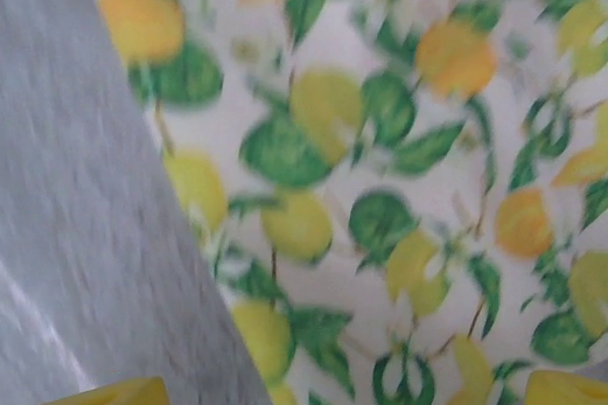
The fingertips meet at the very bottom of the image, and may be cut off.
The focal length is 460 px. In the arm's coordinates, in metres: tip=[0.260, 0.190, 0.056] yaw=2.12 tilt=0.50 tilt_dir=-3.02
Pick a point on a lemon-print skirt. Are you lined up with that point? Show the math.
Lemon-print skirt: at (434, 176)
Going straight down, the gripper lands at: (320, 353)
Gap right in the image ≈ 0.036 m
Gap up in the image ≈ 0.049 m
Image right, in the arm's axes = (cos(yaw), sin(yaw)) = (cos(2.12), sin(2.12)) = (-0.522, 0.853)
Image up, in the arm's axes = (-sin(yaw), cos(yaw)) = (-0.853, -0.522)
Move = gap right * image right + gap up * image up = 0.036 * (-0.522, 0.853) + 0.049 * (-0.853, -0.522) = (-0.061, 0.005) m
New position = tip + move = (0.260, 0.190) + (-0.061, 0.005) = (0.199, 0.195) m
Distance to move = sqrt((-0.061)^2 + 0.005^2) = 0.061 m
Lined up (within 0.02 m)? 0.061 >= 0.02, so no
